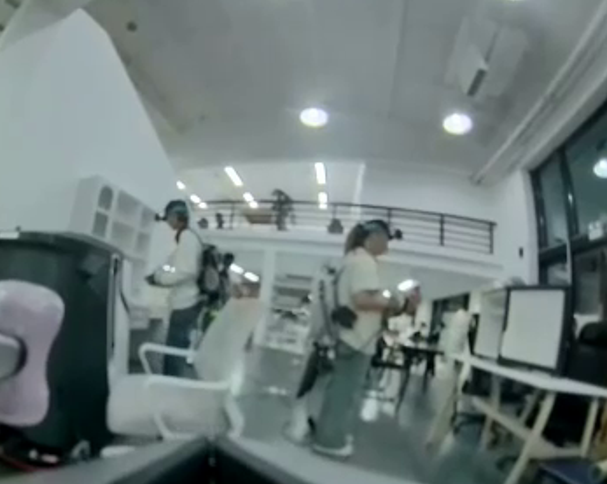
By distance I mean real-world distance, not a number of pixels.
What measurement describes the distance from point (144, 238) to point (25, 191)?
1.41 m

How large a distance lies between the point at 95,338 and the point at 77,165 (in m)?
1.97

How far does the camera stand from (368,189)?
22.055ft

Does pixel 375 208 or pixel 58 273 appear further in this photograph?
pixel 375 208

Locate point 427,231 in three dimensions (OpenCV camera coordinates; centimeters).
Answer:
(275.3, -30.2, 608.7)

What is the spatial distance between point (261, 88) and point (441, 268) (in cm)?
524.7

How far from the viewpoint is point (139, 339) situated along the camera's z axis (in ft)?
5.85

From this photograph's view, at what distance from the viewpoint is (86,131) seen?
6.454 ft

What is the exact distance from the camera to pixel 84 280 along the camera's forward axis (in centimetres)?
77.3

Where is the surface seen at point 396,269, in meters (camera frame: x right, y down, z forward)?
(2.078, 0.565, 6.096)

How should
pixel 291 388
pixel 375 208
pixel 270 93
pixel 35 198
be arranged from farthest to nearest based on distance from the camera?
pixel 375 208 > pixel 270 93 > pixel 291 388 > pixel 35 198

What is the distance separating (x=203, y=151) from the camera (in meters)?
6.99

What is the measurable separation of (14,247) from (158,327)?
186.0cm

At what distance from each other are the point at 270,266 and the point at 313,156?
9.784 ft

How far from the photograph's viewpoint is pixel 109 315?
91.0 cm

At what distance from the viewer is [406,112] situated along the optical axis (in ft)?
19.13

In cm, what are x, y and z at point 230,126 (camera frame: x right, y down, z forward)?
(-171.1, -302.7, 661.9)

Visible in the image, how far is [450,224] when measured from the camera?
19.730 feet

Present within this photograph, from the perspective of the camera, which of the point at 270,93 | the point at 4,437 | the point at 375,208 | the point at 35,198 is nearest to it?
the point at 4,437

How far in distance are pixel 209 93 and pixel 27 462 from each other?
6.90 m

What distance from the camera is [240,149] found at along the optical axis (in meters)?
6.92

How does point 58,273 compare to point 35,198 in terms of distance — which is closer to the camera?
point 58,273

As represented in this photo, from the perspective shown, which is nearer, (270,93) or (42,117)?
(42,117)
